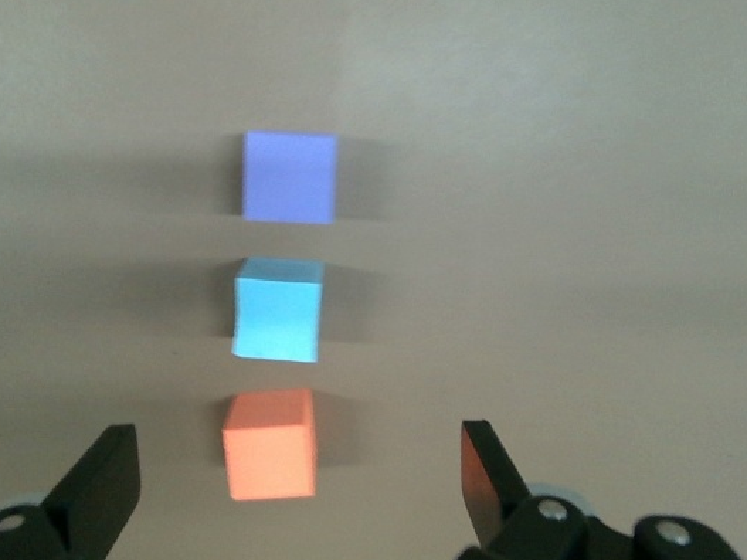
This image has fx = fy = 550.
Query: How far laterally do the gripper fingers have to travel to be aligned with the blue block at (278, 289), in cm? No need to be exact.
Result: left 3 centimetres
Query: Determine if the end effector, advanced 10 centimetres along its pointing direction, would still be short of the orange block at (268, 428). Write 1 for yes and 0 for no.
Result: 1
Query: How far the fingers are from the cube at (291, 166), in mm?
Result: ~221 millimetres
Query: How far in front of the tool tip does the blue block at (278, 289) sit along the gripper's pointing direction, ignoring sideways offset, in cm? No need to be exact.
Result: ~22 centimetres
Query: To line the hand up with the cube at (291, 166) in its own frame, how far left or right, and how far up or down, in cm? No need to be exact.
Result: left 2 centimetres, up 8 centimetres
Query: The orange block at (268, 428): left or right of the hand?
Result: left
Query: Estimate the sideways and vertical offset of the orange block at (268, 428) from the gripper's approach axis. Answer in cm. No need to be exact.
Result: left 4 centimetres, down 11 centimetres
